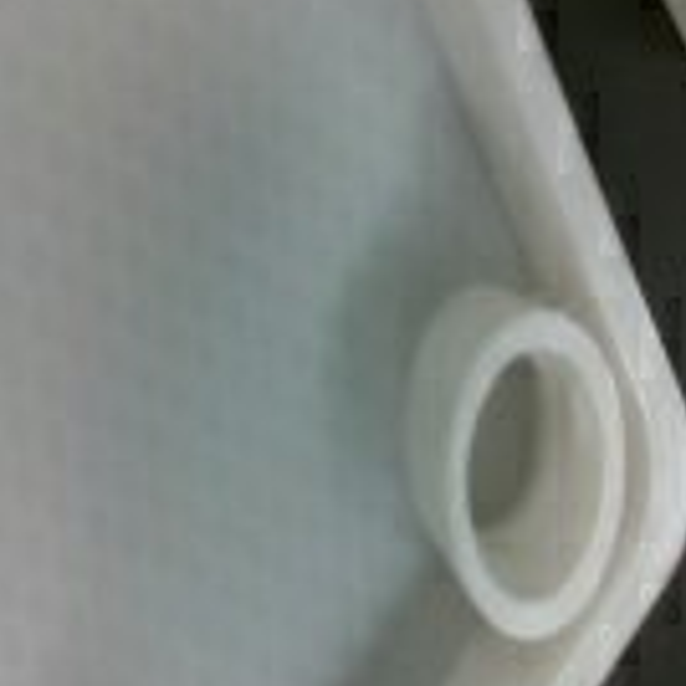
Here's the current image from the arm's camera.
Looking at this photo, what's the depth of the round corner socket located at (545, 463)? Answer in a sentence. -> The depth at the round corner socket located at (545, 463) is 0.163m.
i need the depth for pixel (110, 53)
Answer in a sentence. -> The picture puts pixel (110, 53) at a depth of 0.147m.
Guess how far pixel (258, 350) is from the lens. Answer in a sentence. -> The depth of pixel (258, 350) is 0.157m.
camera to pixel (166, 263) distance pls
Answer in a sentence. -> Looking through the camera, pixel (166, 263) is about 0.152m away.
